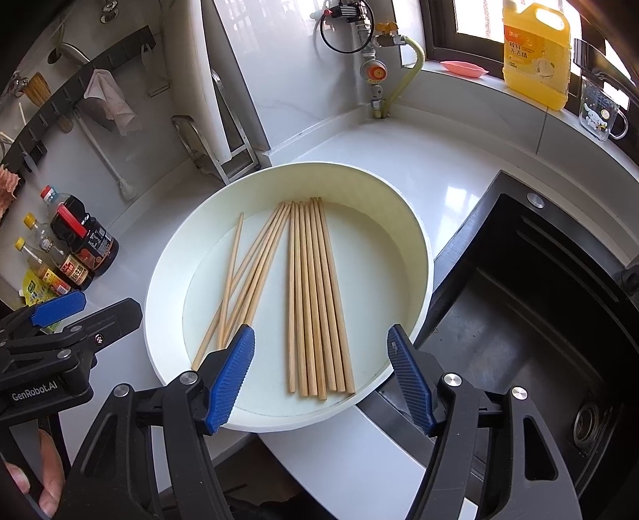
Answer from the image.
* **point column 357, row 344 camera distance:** 0.21 meters
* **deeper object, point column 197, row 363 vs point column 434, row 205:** Point column 434, row 205
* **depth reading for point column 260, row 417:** 0.18 meters
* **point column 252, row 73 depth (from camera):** 0.29 meters
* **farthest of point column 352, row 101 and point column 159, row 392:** Point column 352, row 101
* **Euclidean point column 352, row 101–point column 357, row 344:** 0.52 meters
